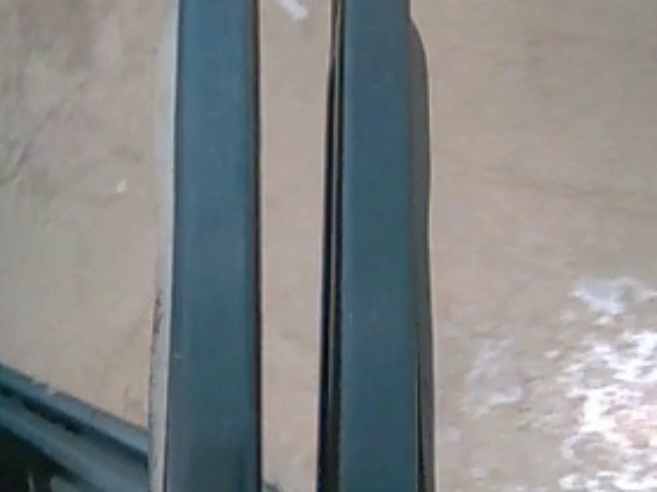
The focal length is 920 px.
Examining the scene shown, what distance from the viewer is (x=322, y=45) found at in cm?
24.2

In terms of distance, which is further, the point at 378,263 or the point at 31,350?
the point at 31,350

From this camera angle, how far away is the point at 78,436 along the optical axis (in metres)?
0.405

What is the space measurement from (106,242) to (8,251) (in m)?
0.101

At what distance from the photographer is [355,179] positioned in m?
0.080

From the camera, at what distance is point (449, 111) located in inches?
8.36

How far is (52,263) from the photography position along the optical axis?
0.386 m

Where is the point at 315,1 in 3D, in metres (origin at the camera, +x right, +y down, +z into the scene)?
(-0.004, -0.064, 0.241)

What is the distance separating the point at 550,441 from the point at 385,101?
14.0 cm

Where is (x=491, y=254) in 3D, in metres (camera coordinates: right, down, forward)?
(0.036, 0.002, 0.208)

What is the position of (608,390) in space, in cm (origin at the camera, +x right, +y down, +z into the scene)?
(5.7, 3.0, 19.1)

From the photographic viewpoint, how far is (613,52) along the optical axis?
0.590 ft

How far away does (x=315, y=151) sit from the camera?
0.817ft

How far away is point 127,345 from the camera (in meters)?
0.344

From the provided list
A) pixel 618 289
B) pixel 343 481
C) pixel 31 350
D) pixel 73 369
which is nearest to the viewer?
pixel 343 481

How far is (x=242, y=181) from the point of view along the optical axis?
3.10 inches

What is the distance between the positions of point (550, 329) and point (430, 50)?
0.226 ft

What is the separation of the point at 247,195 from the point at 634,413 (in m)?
0.133

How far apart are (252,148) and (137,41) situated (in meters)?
0.246

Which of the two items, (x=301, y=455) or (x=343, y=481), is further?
(x=301, y=455)

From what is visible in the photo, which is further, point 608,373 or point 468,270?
point 468,270

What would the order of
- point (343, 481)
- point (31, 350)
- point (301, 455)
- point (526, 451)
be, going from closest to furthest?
point (343, 481)
point (526, 451)
point (301, 455)
point (31, 350)

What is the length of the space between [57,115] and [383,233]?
31.0 cm
